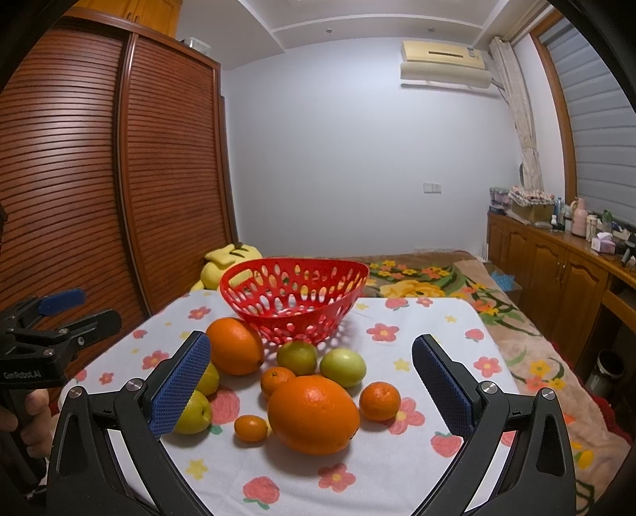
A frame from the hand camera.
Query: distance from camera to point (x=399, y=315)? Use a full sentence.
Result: Point (x=399, y=315) lies at roughly 0.42m from the camera.
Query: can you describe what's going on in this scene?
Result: a gripper is reaching toward a table with a patterned white cloth, where some orange and green fruits sit in front of a red plastic basket. behind it there's a bed with a floral cover, a wooden wardrobe on the left and a cluttered wooden counter by the window on the right. an air conditioner hangs high on the pale wall at the back.
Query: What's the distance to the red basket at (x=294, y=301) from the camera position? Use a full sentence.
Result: The distance between the lens and the red basket at (x=294, y=301) is 0.49m.
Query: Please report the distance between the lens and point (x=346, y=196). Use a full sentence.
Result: Relative to the camera, point (x=346, y=196) sits at a depth of 2.13m.
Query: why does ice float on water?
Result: ice is less dense than liquid water because its molecules spread out as it freezes.
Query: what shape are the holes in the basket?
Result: mostly rounded ovals
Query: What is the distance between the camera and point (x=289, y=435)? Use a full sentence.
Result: In camera coordinates, point (x=289, y=435) has a depth of 0.17m.
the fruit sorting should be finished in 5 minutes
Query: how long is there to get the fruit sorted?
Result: there are 5 minutes to get the fruit sorted.
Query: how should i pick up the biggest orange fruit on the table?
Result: open the gripper wide, close it around the middle and squeeze gently so the fruit doesn't bruise.
